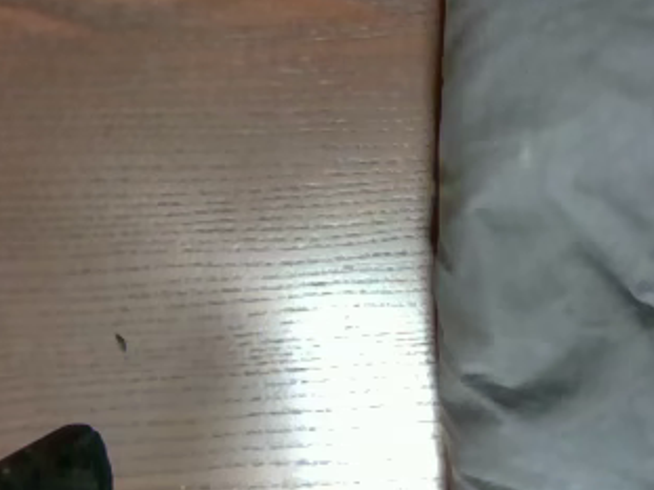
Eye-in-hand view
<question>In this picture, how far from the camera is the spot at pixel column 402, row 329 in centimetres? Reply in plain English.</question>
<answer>Somewhere near 24.9 cm.</answer>
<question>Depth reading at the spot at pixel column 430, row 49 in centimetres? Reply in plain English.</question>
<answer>Maybe 21.2 cm.</answer>
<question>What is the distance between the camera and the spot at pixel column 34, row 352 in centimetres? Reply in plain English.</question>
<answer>24.5 cm, roughly.</answer>
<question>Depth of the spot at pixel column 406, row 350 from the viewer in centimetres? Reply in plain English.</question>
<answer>About 25.3 cm.</answer>
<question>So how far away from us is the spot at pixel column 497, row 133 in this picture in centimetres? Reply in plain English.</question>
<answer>22.2 cm from the camera.</answer>
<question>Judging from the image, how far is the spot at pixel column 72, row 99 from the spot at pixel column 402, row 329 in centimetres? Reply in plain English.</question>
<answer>Best guess: 13.1 cm.</answer>
